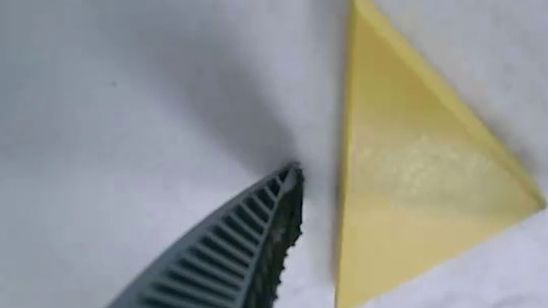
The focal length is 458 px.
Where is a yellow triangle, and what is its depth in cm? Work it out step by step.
Location: (417, 168)
Opposite edges: (340, 152), (519, 160)
Apparent span = sqrt((519 - 340)^2 + (160 - 152)^2) = 179 px
Physical span: about 4.3 cm
Distance from the camera = focal length * physical span / apparent span = 458 * 4.3 / 179 = 11.0 cm
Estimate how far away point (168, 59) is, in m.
0.100
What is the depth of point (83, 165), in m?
0.116
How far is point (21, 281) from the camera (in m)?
0.141
